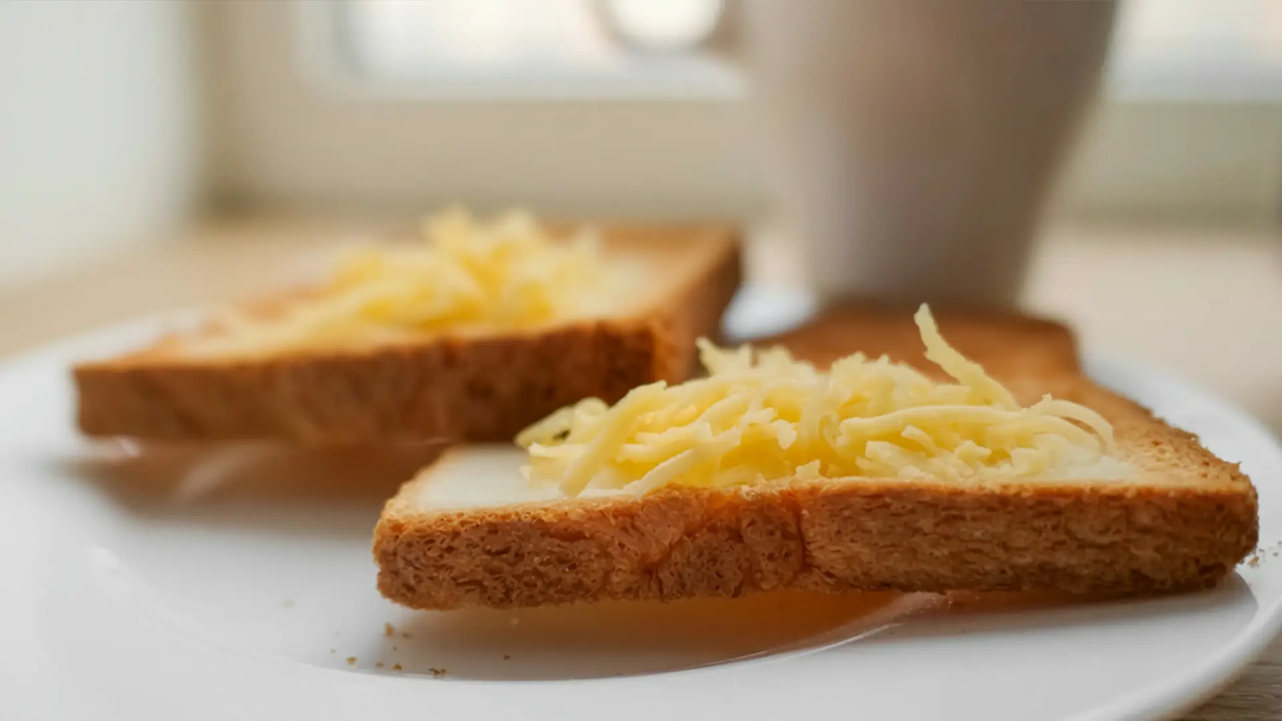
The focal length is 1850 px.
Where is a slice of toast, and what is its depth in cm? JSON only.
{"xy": [834, 520], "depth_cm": 21.1}
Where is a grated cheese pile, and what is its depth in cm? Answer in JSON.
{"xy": [809, 424], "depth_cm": 21.5}
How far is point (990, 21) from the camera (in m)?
0.294
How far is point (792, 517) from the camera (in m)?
0.212
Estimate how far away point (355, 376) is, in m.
0.267
